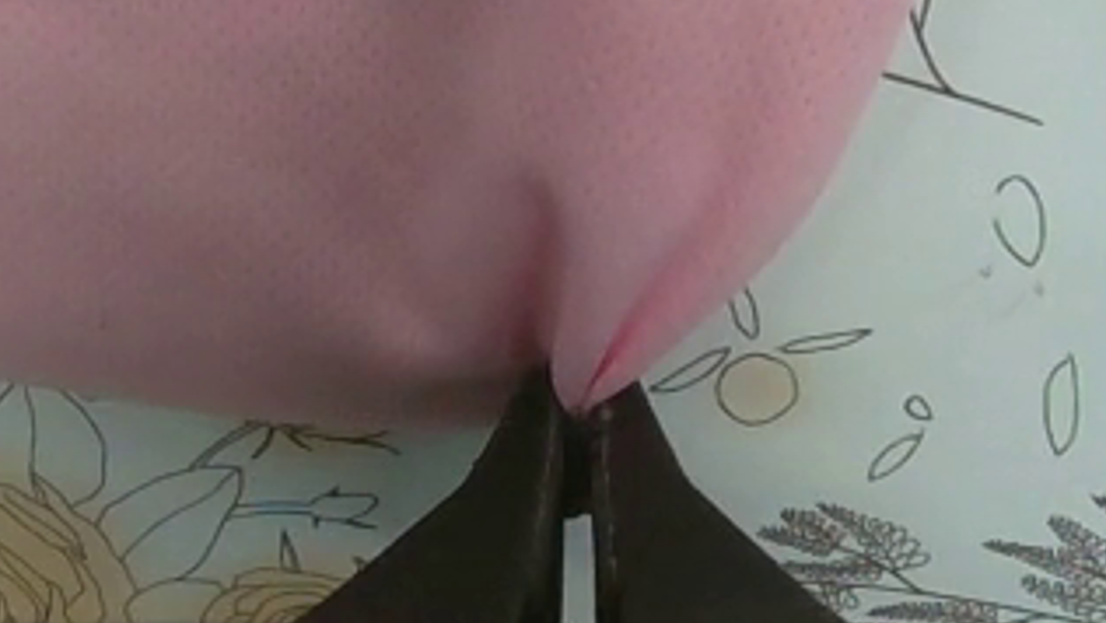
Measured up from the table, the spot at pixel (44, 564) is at 0 millimeters.
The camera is 128 millimeters above the table.
